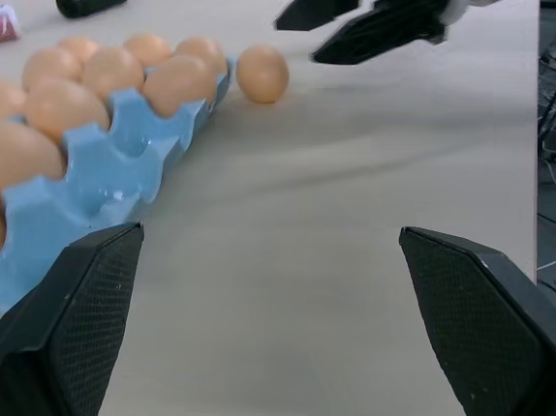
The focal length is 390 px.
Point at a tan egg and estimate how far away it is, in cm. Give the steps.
Location: (59, 105)
Opposite edges: (26, 118), (99, 99)
Apparent span = √((99 - 26)² + (118 - 99)²) = 75 px
True span ≈ 4.0 cm
Depth = focal length × true span / apparent span = 390 × 4.0 / 75 = 20.8 cm
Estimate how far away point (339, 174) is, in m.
0.223
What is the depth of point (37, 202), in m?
0.156
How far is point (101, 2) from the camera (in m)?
0.537
